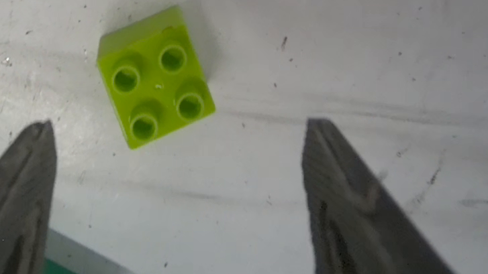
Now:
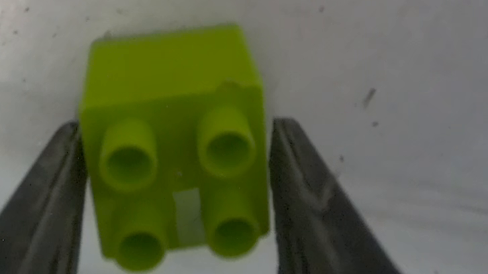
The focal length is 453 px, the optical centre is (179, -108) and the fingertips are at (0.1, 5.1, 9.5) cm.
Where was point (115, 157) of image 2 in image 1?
[117, 77]
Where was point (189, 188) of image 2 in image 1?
[158, 85]
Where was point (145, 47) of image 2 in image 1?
[151, 19]
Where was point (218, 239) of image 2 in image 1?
[182, 111]
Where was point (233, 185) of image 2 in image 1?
[180, 78]
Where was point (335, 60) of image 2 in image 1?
[260, 20]
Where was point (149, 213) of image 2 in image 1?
[142, 106]
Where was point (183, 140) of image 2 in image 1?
[152, 60]
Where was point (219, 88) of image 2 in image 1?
[164, 30]
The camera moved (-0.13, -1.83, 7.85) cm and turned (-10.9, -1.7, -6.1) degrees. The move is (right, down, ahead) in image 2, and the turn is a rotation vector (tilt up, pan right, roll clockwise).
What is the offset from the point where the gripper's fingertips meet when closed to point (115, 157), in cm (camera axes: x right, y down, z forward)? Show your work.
In image 1: (117, 77)
Lens distortion: small
With the camera's turn undone = (117, 77) rotated by (10.9, 1.7, 6.1) degrees = (120, -24)
Parallax in y = -24 − 157 = -181 px
Pixels from centre = -24 − (-108) = 84 px
Depth = (focal length × move down − pixels from centre × move ahead) / parallax = (453 × (-1.83) − 84 × 7.85) / (-181) = (-828.99 − 659.4) / (-181) = -1488.39 / (-181) = 8.2 cm
Right of the camera ≈ -1.2 cm
Down from the camera ≈ 4.5 cm
From the fingertips = (right, down, depth) − fingertips = (-1.2, 4.5, 8.2) − (0.1, 5.1, 9.5) = (-1.3, -0.6, -1.3) cm
Between the fingers? maybe
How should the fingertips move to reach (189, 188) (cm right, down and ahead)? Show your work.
In image 1: (158, 85)
Lens distortion: small
With the camera's turn undone = (158, 85) rotated by (10.9, 1.7, 6.1) degrees = (158, -13)
Parallax in y = -13 − 188 = -201 px
Pixels from centre = -13 − (-108) = 95 px
Depth = (focal length × move down − pixels from centre × move ahead) / parallax = (453 × (-1.83) − 95 × 7.85) / (-201) = (-828.99 − 745.75) / (-201) = -1574.74 / (-201) = 7.8 cm
Right of the camera ≈ 0.2 cm
Down from the camera ≈ 4.8 cm
From the fingertips = (right, down, depth) − fingertips = (0.2, 4.8, 7.8) − (0.1, 5.1, 9.5) = (0.1, -0.3, -1.7) cm
Between the fingers? yes
